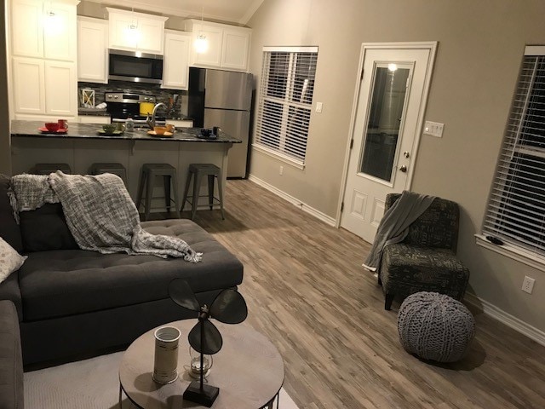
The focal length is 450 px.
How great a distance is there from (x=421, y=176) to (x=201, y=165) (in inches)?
93.2

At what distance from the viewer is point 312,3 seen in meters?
5.65

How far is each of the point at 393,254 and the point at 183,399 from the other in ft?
7.35

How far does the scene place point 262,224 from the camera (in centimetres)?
520

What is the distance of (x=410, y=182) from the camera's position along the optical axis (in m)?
4.32

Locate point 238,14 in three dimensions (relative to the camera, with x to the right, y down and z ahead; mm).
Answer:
(-542, -2976, 7098)

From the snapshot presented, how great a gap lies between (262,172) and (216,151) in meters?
1.81

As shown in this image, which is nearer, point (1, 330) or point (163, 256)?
point (1, 330)

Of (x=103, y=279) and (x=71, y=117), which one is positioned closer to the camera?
(x=103, y=279)

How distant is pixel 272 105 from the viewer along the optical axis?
682 centimetres

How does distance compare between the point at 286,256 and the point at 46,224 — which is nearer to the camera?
the point at 46,224

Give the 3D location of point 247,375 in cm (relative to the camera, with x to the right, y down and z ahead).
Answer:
(-10, 69, 183)

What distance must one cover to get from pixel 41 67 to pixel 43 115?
1.99 feet

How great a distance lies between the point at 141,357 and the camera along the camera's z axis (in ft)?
6.15

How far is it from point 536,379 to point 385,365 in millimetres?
953

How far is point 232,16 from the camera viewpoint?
23.4 feet

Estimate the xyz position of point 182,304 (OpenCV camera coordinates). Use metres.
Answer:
(-0.32, 0.36, 1.61)

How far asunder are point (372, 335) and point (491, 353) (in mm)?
806

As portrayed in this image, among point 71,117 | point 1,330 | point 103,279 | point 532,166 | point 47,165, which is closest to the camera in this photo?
point 1,330

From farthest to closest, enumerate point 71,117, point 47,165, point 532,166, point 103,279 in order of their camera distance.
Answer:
point 71,117
point 47,165
point 532,166
point 103,279

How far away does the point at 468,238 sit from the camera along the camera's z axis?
12.3 ft

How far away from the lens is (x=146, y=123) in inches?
245

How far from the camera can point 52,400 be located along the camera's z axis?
2213 millimetres
